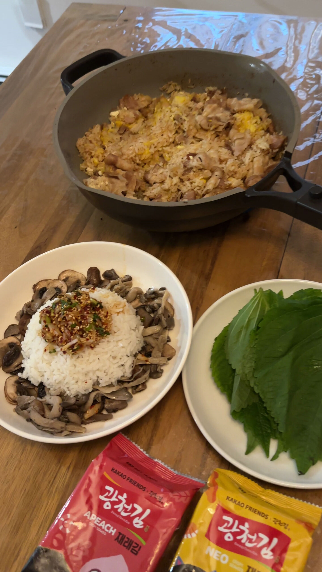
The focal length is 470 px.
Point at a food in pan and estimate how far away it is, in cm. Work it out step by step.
Pixel: (180, 145)
Endpoints: (80, 155), (284, 137)
Size in pixels = sqrt((284 - 80)**2 + (155 - 137)**2) = 205 px
True size ~ 27.5 cm
Depth = focal length * true size / size in pixels = 470 * 27.5 / 205 = 63.0 cm
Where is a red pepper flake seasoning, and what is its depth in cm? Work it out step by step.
Pixel: (74, 322)
Endpoints: (41, 332), (108, 312)
Size in pixels = sqrt((108 - 41)**2 + (332 - 312)**2) = 70 px
True size ~ 7.4 cm
Depth = focal length * true size / size in pixels = 470 * 7.4 / 70 = 49.7 cm
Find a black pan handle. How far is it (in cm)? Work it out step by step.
Pixel: (87, 66)
Endpoints: (61, 81), (117, 51)
Size in pixels = sqrt((117 - 61)**2 + (81 - 51)**2) = 64 px
True size ~ 9.1 cm
Depth = focal length * true size / size in pixels = 470 * 9.1 / 64 = 66.8 cm
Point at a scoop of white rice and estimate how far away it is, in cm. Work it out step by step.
Pixel: (89, 358)
Endpoints: (23, 376), (142, 328)
Size in pixels = sqrt((142 - 23)**2 + (376 - 328)**2) = 128 px
True size ~ 13.6 cm
Depth = focal length * true size / size in pixels = 470 * 13.6 / 128 = 49.9 cm
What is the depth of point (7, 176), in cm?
73.7
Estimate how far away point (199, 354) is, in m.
0.506
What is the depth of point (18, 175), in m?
0.737
